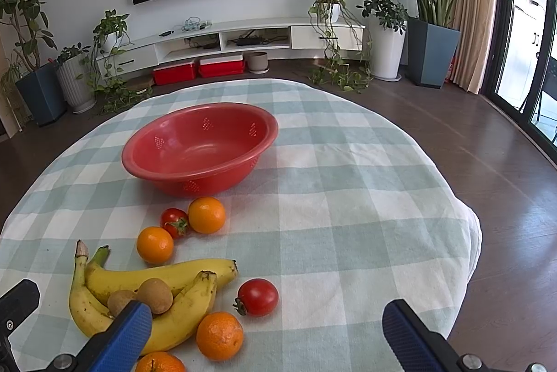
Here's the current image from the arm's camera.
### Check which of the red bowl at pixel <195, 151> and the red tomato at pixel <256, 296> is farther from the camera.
red bowl

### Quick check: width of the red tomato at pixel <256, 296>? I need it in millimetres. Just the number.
32

